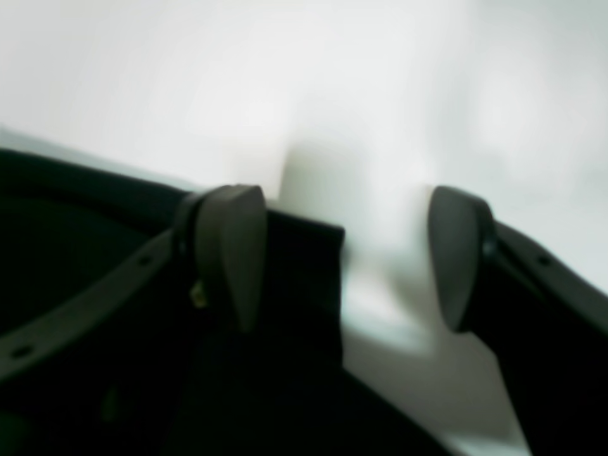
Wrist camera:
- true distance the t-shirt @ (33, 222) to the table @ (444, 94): 18.3 cm
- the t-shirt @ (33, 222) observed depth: 16.4 cm
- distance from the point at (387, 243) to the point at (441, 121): 5.5 cm
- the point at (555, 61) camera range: 12.0 cm
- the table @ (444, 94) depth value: 13.5 cm
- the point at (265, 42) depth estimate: 16.4 cm
